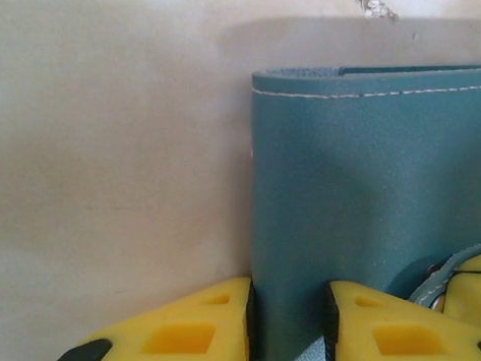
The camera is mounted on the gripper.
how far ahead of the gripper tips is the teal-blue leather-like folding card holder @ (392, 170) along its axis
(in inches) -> Approx. 0.2 inches
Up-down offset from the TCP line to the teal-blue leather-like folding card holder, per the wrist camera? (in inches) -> Up: 1.2 inches
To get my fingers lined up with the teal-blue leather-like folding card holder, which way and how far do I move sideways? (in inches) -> Right: 0.8 inches
